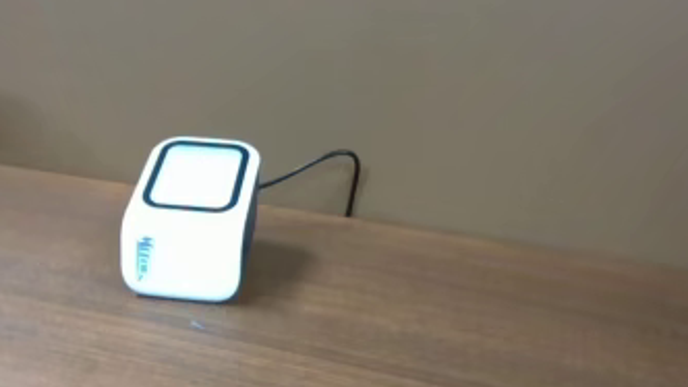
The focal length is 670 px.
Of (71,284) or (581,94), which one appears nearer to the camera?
(71,284)

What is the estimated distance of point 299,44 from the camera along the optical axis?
0.604 m

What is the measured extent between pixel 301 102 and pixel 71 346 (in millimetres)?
304

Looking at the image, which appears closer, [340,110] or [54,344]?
[54,344]

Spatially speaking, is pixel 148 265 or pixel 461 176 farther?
pixel 461 176

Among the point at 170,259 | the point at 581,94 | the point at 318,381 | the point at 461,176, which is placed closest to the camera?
the point at 318,381

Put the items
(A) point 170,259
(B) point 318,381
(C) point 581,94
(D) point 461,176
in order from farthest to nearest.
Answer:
(D) point 461,176 → (C) point 581,94 → (A) point 170,259 → (B) point 318,381

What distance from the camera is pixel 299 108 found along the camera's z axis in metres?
0.624

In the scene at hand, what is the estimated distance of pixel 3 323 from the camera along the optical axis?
1.441ft

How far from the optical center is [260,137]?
2.105 ft

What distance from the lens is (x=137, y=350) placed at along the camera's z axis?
42.5 cm

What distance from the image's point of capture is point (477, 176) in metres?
0.613

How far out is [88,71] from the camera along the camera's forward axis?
65.3cm

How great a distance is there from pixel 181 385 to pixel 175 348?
0.133ft

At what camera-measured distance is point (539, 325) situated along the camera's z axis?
0.493 m

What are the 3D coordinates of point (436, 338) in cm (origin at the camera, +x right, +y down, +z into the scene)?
(6.3, 10.1, 46.8)

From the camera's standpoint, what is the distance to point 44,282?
1.618 ft

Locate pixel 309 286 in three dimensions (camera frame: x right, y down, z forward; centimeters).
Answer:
(-2.7, 7.3, 51.8)

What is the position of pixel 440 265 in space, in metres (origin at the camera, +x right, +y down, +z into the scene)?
(0.080, 0.062, 0.569)

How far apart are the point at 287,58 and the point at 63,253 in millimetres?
258

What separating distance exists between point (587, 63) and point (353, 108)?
197 mm

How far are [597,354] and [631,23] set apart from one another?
0.261m

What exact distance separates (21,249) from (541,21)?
46.3 centimetres
